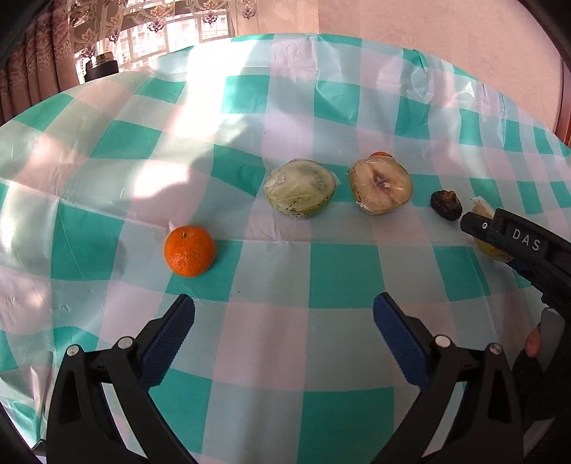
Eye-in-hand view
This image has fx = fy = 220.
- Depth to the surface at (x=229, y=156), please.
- Maybe 20.0 cm.
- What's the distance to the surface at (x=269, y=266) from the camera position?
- Estimated at 16.8 cm.
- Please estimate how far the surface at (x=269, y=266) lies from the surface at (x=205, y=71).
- They're about 25.8 cm apart.
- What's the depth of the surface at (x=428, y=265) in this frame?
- Roughly 15.6 cm from the viewpoint.
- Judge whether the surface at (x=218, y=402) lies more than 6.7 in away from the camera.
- No
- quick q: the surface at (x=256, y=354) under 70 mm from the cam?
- No
